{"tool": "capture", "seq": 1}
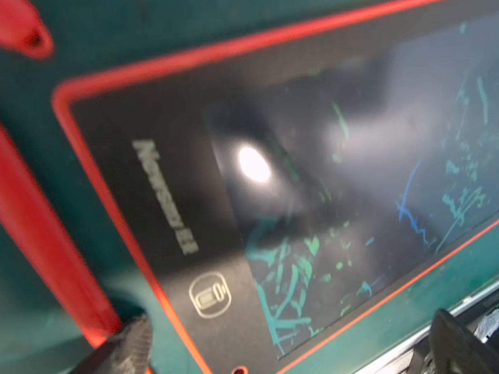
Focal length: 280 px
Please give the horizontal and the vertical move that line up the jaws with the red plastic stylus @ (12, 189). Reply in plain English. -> About 6.1 centimeters left and 5.5 centimeters up.
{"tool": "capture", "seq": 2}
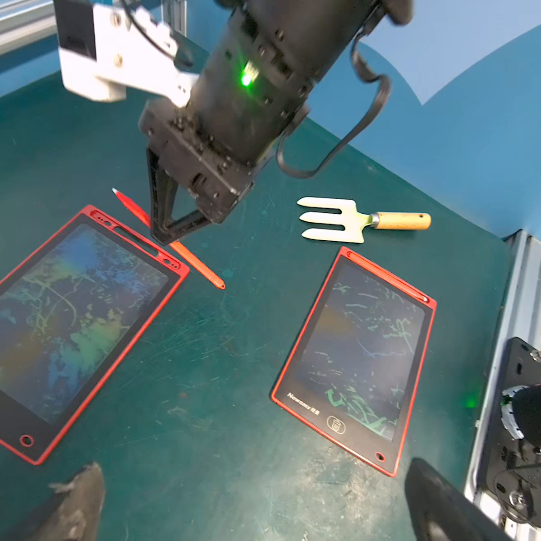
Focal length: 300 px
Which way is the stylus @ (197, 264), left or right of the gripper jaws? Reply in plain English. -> Should be left.
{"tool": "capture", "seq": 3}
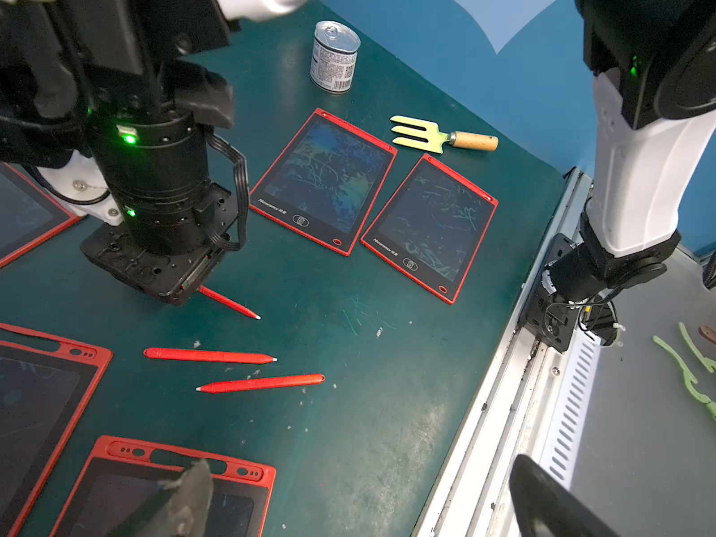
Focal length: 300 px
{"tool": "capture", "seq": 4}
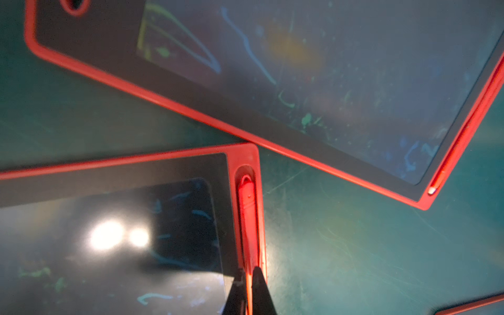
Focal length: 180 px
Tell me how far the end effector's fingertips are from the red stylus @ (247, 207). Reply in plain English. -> The red stylus @ (247, 207) is 3.5 centimeters away.
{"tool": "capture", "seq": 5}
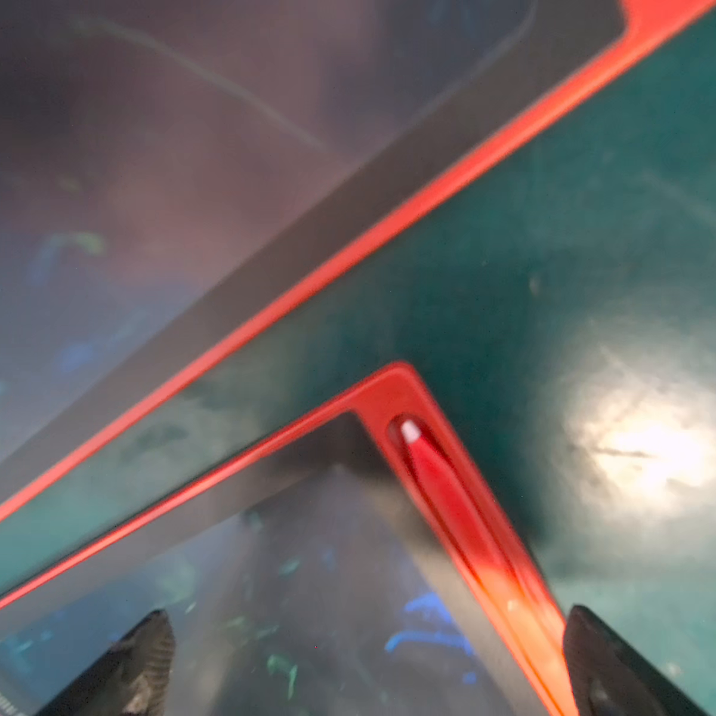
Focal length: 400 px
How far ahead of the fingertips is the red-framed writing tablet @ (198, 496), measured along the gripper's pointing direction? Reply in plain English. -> 2.2 centimeters from the fingertips.
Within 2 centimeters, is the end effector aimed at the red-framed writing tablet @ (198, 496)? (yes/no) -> No
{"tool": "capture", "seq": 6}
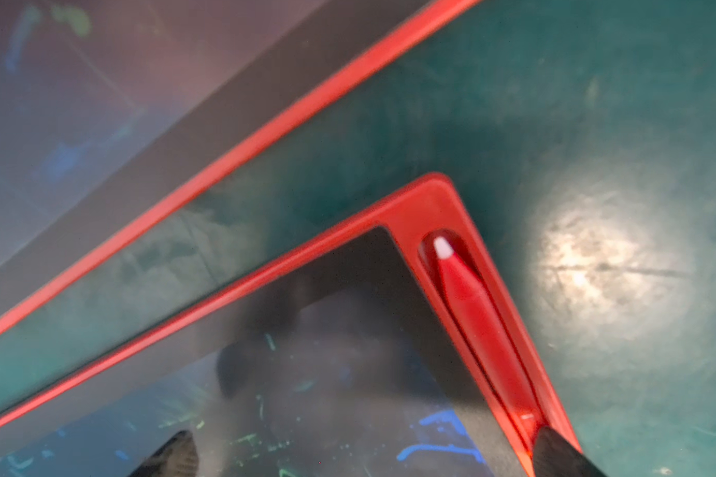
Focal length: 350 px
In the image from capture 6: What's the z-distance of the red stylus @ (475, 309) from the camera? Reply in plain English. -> About 7.9 centimeters from the camera.
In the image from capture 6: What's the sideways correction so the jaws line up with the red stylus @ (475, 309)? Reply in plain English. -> Something like 2.5 centimeters right.
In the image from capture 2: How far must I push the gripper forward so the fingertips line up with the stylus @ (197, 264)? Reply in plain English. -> Approximately 26.6 centimeters.
